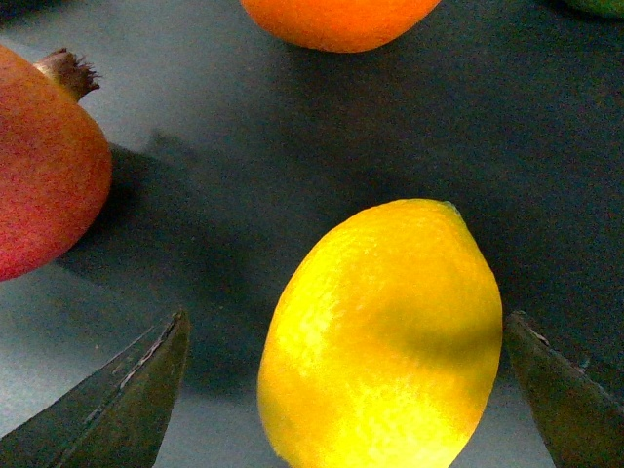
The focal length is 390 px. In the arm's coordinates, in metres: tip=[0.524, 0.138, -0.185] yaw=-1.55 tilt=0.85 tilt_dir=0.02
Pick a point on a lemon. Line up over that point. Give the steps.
Lemon: pixel (379, 336)
Spot straight below the gripper: (342, 326)
Offset right in the picture ≈ 0.006 m
Offset up in the picture ≈ -0.004 m
Picture right, in the arm's axes = (cos(yaw), sin(yaw)) = (cos(-1.55), sin(-1.55)) = (0.021, -1.000)
Picture up, in the arm's axes = (-sin(yaw), cos(yaw)) = (1.000, 0.021)
Move = offset right × picture right + offset up × picture up = 0.006 × (0.021, -1.000) + (-0.004) × (1.000, 0.021) = (-0.004, -0.006) m
Goal = tip + move = (0.524, 0.138) + (-0.004, -0.006) = (0.520, 0.132) m
Length of the move = √((-0.004)² + (-0.006)²) = 0.007 m
Lined up before moving (within 0.02 m)? 0.007 < 0.02, so yes
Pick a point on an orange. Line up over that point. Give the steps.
Orange: pixel (335, 19)
Spot straight below the gripper: (342, 326)
Offset right in the picture ≈ -0.002 m
Offset up in the picture ≈ 0.084 m
Picture right, in the arm's axes = (cos(yaw), sin(yaw)) = (cos(-1.55), sin(-1.55)) = (0.021, -1.000)
Picture up, in the arm's axes = (-sin(yaw), cos(yaw)) = (1.000, 0.021)
Move = offset right × picture right + offset up × picture up = -0.002 × (0.021, -1.000) + 0.084 × (1.000, 0.021) = (0.084, 0.004) m
Goal = tip + move = (0.524, 0.138) + (0.084, 0.004) = (0.608, 0.142) m
Length of the move = √(0.084² + 0.004²) = 0.084 m
Lined up before moving (within 0.02 m)? 0.084 ≥ 0.02, so no
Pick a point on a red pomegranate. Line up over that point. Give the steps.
Red pomegranate: pixel (44, 167)
Spot straight below the gripper: (342, 326)
Offset right in the picture ≈ -0.074 m
Offset up in the picture ≈ 0.036 m
Picture right, in the arm's axes = (cos(yaw), sin(yaw)) = (cos(-1.55), sin(-1.55)) = (0.021, -1.000)
Picture up, in the arm's axes = (-sin(yaw), cos(yaw)) = (1.000, 0.021)
Move = offset right × picture right + offset up × picture up = -0.074 × (0.021, -1.000) + 0.036 × (1.000, 0.021) = (0.034, 0.075) m
Goal = tip + move = (0.524, 0.138) + (0.034, 0.075) = (0.558, 0.213) m
Length of the move = √(0.034² + 0.075²) = 0.082 m
Lined up before moving (within 0.02 m)? 0.082 ≥ 0.02, so no
